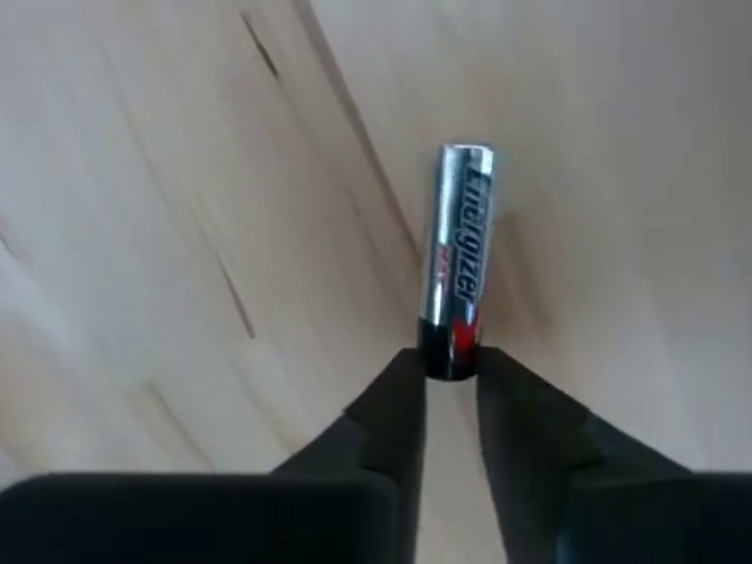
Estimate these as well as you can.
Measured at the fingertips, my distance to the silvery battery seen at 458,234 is 3 cm.
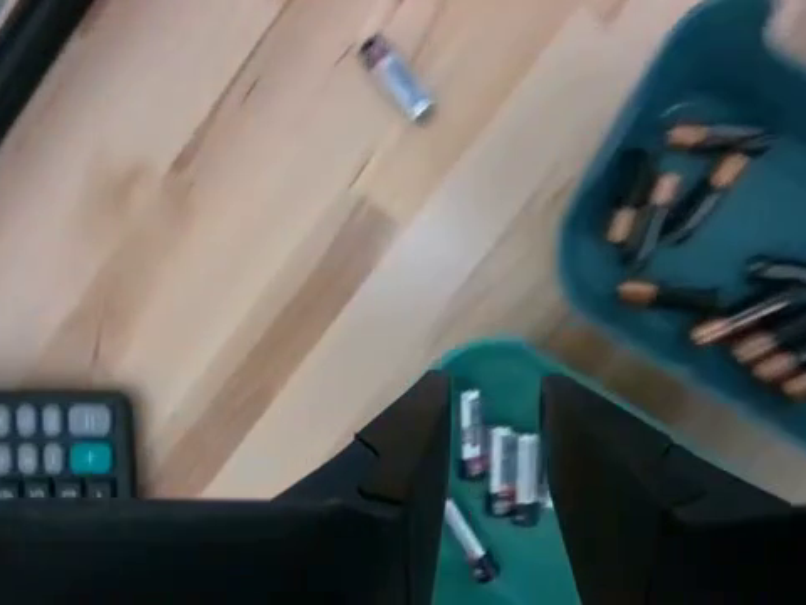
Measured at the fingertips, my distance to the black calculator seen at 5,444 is 33 cm.
